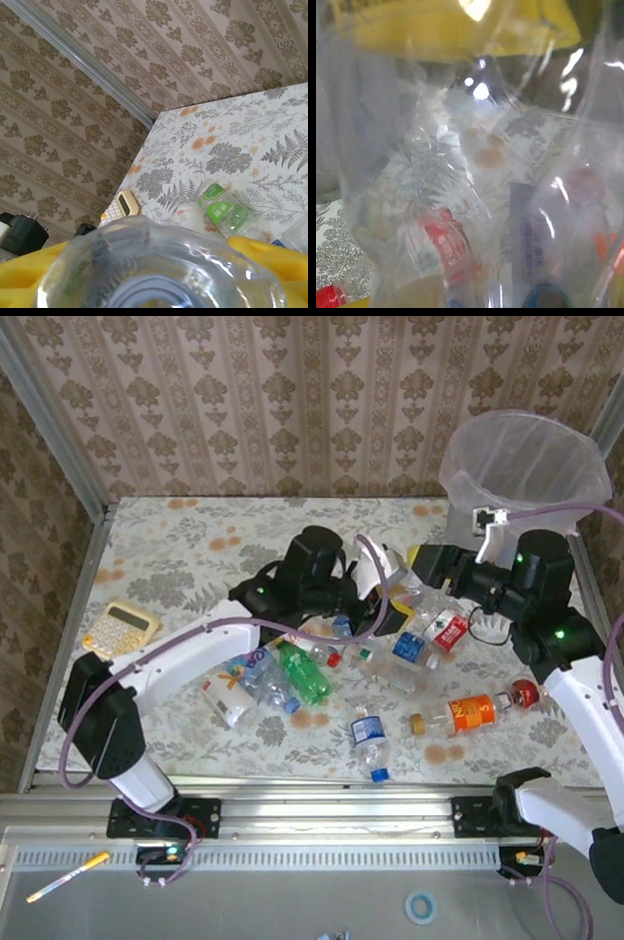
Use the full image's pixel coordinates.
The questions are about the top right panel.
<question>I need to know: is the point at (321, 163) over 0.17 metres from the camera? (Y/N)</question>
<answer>Y.</answer>
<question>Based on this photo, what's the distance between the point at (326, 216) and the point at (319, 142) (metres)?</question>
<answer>0.102 metres.</answer>
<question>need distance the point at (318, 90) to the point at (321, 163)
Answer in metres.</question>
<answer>0.094 metres.</answer>
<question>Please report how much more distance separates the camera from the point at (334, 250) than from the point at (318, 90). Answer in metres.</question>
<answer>0.057 metres.</answer>
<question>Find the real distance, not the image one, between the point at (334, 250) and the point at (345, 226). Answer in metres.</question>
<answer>0.032 metres.</answer>
